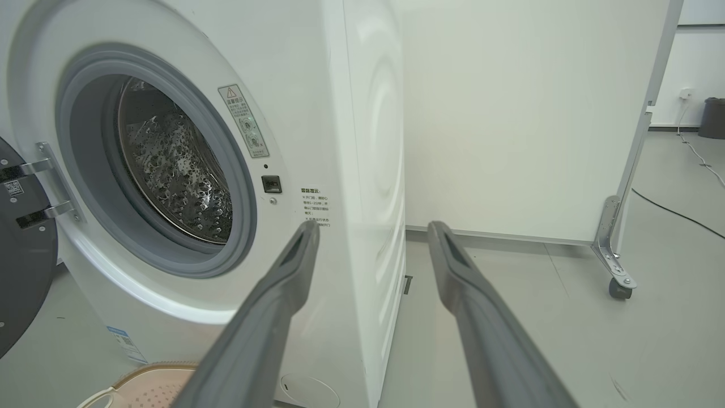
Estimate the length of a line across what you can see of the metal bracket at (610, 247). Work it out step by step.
Actual span: about 24.3 cm
Endpoints: (603, 208), (620, 297)
Span in the image = sqrt((620 - 603)^2 + (297 - 208)^2) = 91 px
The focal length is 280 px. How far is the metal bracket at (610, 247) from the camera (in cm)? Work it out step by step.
Depth = focal length * actual span / span in the image = 280 * 24.3 / 91 = 74.8 cm
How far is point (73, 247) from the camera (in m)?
0.46
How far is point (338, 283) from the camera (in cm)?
32.7
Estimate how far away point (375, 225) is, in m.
0.41
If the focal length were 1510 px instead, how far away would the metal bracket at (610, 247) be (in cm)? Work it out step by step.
Depth = focal length * actual span / span in the image = 1510 * 24.3 / 91 = 403.2 cm
